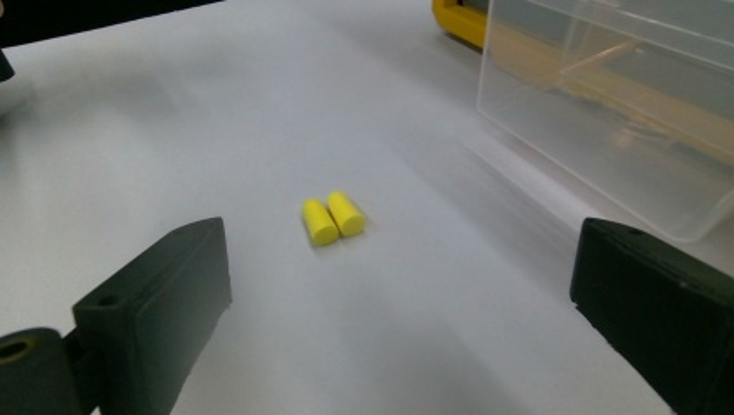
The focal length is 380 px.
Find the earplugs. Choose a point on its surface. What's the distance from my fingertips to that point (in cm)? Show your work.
Where the fingertips would meet: at (396, 228), depth ≈ 11.2 cm
Earplugs: at (348, 215), depth ≈ 17.5 cm
Forward = object depth − fingertip depth = 17.5 − 11.2 = 6.3 cm
Right of the fingertips ≈ -1.7 cm
Down from the fingertips ≈ -0.3 cm
Distance = √(forward² + right² + down²) = √(6.3² + (-1.7)² + (-0.3)²) = 6.5 cm
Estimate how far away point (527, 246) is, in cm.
17.0
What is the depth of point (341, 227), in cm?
17.5
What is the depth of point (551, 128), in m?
0.23
